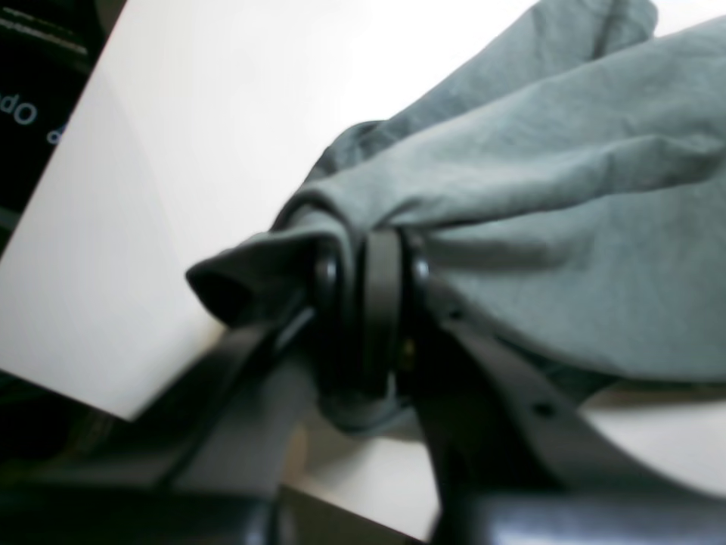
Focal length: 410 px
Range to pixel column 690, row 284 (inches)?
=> 9.0 inches
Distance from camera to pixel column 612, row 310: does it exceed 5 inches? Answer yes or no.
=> yes
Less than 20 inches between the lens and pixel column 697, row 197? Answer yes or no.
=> yes
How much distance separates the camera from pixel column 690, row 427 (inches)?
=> 9.2 inches
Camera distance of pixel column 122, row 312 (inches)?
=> 9.8 inches
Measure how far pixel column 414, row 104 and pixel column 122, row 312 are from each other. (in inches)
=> 8.5 inches
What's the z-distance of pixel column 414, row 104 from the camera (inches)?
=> 9.5 inches
